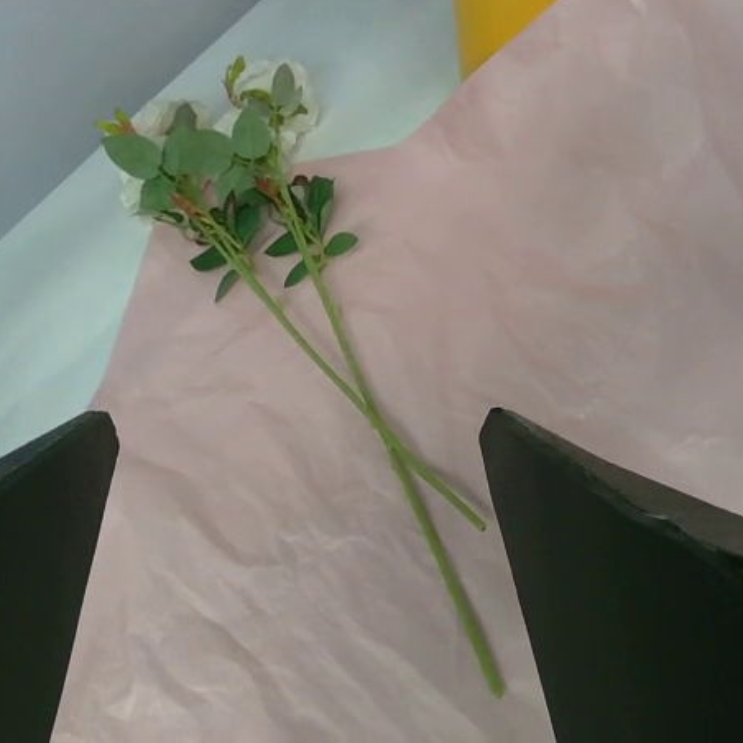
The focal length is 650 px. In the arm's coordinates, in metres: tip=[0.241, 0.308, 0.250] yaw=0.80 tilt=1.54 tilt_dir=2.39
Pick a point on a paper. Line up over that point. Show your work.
Paper: at (587, 253)
Going straight down, the gripper lands at: (455, 644)
Offset right in the picture ~ 0.116 m
Offset up in the picture ~ 0.216 m
Picture right, in the arm's axes = (cos(yaw), sin(yaw)) = (cos(0.80), sin(0.80)) = (0.697, 0.717)
Picture up, in the arm's axes = (-sin(yaw), cos(yaw)) = (-0.717, 0.697)
Move = offset right * picture right + offset up * picture up = 0.116 * (0.697, 0.717) + 0.216 * (-0.717, 0.697) = (-0.074, 0.234) m
Target = tip + move = (0.241, 0.308) + (-0.074, 0.234) = (0.167, 0.542) m
Length of the move = sqrt((-0.074)**2 + 0.234**2) = 0.245 m
Lined up before the move (within 0.02 m)? 0.245 >= 0.02, so no
